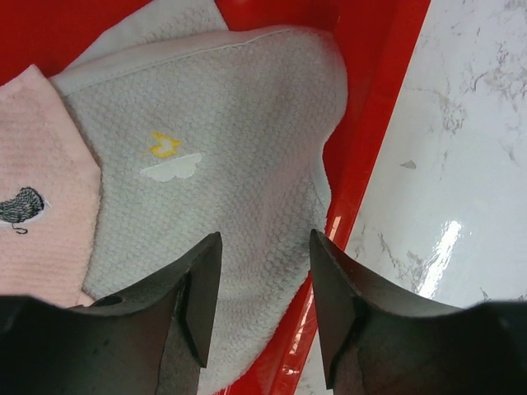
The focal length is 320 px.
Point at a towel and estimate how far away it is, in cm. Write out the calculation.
Position in the image: (207, 127)
Endpoints: (193, 36), (243, 372)
Span in pixels = sqrt((243 - 193)**2 + (372 - 36)**2) = 340 px
Real span ~ 20.4 cm
Depth = focal length * real span / span in pixels = 320 * 20.4 / 340 = 19.2 cm
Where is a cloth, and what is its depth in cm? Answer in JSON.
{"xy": [50, 174], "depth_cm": 18.7}
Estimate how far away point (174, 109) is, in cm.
18.8
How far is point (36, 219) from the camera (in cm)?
19.6
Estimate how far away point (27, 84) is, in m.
0.179
